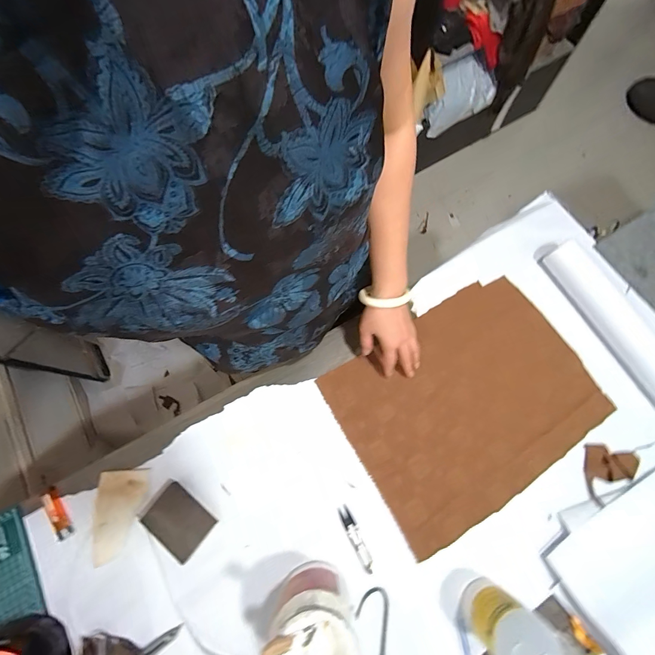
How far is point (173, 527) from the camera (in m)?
0.538
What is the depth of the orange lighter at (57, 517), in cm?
55.3
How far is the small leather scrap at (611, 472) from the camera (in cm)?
58.5
